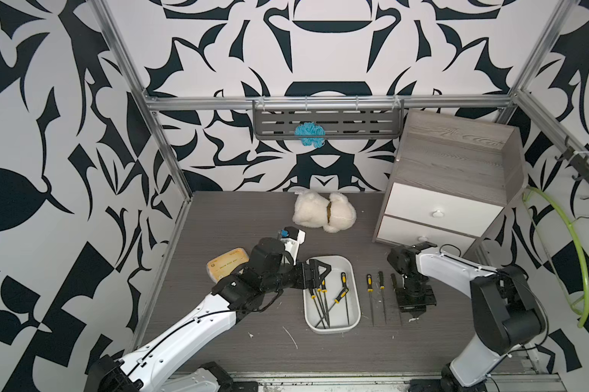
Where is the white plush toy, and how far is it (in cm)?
(335, 214), 105.0 cm
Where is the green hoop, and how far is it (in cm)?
(584, 320), 65.8 cm
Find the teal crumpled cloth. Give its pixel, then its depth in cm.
(309, 133), 92.5 cm
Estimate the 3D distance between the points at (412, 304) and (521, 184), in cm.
41.0
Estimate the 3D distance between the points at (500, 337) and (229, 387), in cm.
57.2
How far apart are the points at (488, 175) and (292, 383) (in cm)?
81.2
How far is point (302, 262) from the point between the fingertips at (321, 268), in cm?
11.3
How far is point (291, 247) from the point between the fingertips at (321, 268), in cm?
11.5
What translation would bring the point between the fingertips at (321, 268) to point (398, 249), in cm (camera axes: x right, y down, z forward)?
21.7, -4.7, 4.7
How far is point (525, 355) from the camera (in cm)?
84.8
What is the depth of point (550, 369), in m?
0.818
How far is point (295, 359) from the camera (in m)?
0.821
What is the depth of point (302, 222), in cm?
107.4
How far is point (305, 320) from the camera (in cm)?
82.2
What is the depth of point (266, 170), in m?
1.175
